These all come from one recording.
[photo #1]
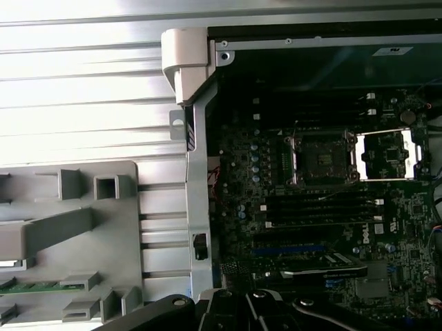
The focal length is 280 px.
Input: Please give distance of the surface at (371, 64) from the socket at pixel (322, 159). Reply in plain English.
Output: Roughly 12.4 cm in a straight line.
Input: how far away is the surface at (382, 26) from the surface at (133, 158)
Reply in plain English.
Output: approx 31.2 cm
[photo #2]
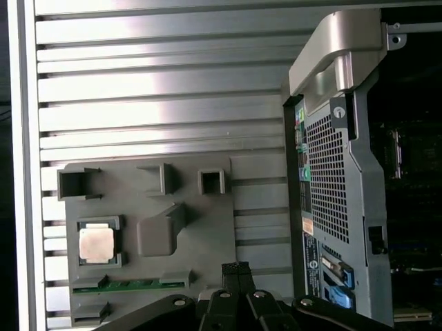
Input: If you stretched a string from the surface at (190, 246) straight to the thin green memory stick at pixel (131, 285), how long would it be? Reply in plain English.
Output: Just about 8.5 cm.
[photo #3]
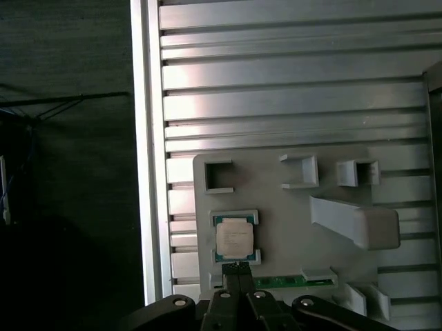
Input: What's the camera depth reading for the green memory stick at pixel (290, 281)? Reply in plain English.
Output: 31.9 cm.
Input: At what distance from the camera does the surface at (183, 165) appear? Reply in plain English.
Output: It's about 34.9 cm away.
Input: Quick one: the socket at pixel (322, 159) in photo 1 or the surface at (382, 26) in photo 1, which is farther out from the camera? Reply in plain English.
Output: The socket at pixel (322, 159) in photo 1, it's more distant.
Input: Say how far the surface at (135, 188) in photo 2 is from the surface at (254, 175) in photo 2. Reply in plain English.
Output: Close to 15.7 cm.
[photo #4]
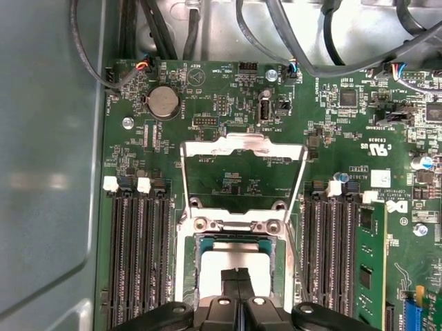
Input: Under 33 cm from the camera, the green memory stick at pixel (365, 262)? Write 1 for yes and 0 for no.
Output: 1
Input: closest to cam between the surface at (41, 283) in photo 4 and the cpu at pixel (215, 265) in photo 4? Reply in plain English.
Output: The surface at (41, 283) in photo 4 is in front.
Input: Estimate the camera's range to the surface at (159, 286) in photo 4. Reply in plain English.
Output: Maybe 17.6 cm.
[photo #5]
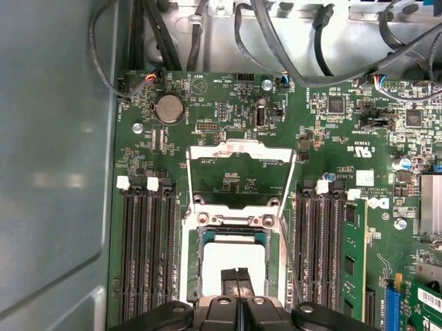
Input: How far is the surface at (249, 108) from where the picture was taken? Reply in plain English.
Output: 20.3 cm or so.
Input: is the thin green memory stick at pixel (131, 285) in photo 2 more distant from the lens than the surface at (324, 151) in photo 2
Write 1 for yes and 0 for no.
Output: 1
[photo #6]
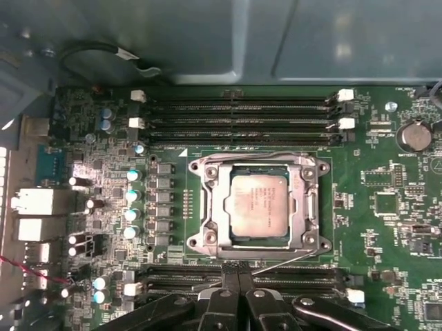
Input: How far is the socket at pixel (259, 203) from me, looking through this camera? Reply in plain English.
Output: The depth is 19.2 cm.
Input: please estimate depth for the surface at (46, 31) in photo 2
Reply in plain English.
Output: Approximately 37.0 cm.
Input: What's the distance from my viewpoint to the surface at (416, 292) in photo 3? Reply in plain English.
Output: Its depth is about 33.5 cm.
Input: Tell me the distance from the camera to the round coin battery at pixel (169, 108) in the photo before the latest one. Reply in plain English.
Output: Roughly 19.7 cm from the viewpoint.
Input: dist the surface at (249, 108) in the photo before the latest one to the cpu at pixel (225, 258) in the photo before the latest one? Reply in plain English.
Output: About 10.9 cm.
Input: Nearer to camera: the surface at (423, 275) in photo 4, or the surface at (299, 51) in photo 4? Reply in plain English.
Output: The surface at (299, 51) in photo 4 is nearer.
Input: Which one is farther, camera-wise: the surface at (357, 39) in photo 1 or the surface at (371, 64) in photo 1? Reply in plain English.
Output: Probably the surface at (371, 64) in photo 1.
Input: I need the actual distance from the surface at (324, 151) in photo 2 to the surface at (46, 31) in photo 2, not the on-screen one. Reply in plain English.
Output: Best guess: 39.2 cm.
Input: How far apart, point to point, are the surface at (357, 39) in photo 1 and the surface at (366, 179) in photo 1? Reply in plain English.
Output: Close to 20.1 cm.
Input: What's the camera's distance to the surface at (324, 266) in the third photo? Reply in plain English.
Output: It's roughly 33.4 cm from the lens.
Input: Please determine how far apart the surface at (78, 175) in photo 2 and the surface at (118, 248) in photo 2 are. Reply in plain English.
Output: I'd say 10.9 cm.
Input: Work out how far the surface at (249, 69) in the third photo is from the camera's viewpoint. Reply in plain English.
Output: 35.0 cm from the camera.
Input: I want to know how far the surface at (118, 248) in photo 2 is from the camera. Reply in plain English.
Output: Depth: 35.2 cm.
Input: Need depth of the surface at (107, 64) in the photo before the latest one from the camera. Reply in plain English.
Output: Looks like 18.9 cm.
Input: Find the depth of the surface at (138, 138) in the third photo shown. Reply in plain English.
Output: Depth: 35.0 cm.
